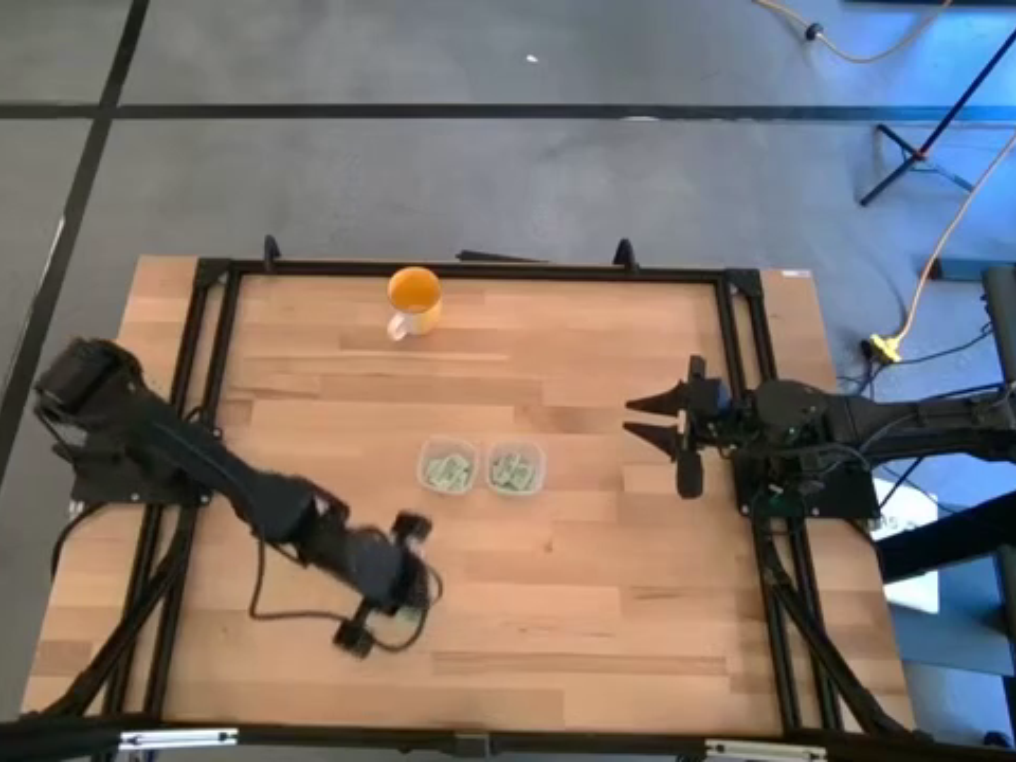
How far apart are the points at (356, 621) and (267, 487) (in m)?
0.204
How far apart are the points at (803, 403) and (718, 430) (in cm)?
9.6
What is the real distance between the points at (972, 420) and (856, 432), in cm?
13.7
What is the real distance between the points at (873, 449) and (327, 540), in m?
0.714
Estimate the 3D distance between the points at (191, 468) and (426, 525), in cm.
29.3
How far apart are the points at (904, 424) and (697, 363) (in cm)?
24.7
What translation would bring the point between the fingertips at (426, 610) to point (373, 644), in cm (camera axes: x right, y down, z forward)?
-5.6, 0.8, -9.3
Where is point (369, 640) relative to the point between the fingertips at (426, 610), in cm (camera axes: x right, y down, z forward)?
-6.1, 0.1, -9.7
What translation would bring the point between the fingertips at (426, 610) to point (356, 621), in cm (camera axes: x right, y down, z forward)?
-7.8, -1.6, -8.3
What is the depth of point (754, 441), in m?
0.831
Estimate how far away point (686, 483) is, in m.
0.820
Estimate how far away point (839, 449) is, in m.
0.796
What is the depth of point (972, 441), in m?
0.853
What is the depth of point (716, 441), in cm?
84.8
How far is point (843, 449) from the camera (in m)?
0.799
